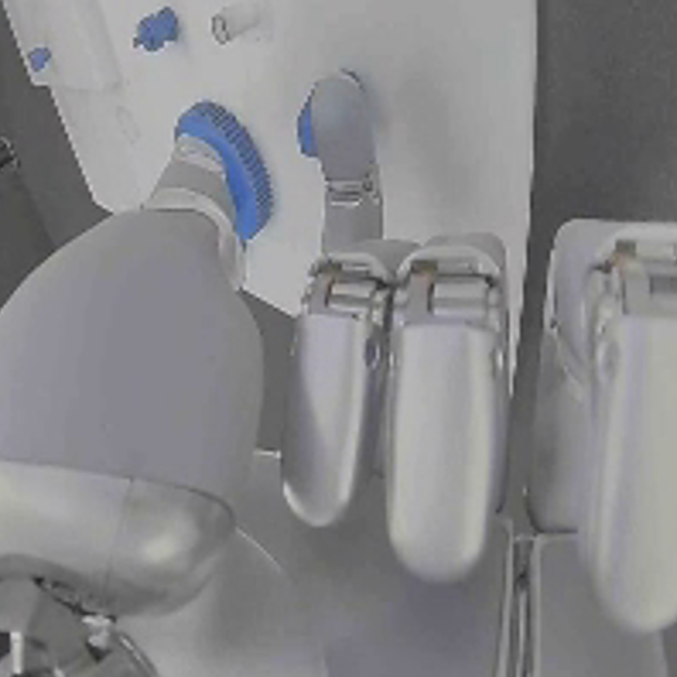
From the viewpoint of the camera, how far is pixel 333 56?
142 mm

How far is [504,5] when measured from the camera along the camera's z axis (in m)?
0.10

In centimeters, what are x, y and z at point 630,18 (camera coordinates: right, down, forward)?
(7.3, -5.5, 8.9)

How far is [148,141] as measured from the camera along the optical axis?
0.26 metres

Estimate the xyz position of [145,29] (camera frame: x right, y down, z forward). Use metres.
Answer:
(-0.085, -0.108, 0.171)

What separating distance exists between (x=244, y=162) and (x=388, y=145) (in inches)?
2.80

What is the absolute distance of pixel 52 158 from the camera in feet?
1.43

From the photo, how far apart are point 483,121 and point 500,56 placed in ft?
0.06

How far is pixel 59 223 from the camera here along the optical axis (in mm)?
577

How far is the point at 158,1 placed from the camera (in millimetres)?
178

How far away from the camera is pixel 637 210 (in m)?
0.12

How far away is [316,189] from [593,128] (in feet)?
0.37

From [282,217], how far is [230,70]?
2.42 inches

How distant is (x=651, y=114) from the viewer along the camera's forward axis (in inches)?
3.92

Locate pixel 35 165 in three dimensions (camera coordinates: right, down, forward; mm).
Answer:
(-413, -175, 523)

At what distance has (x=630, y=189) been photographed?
0.11 m

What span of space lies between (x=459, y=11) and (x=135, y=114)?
218 mm

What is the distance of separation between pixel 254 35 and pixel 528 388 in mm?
155
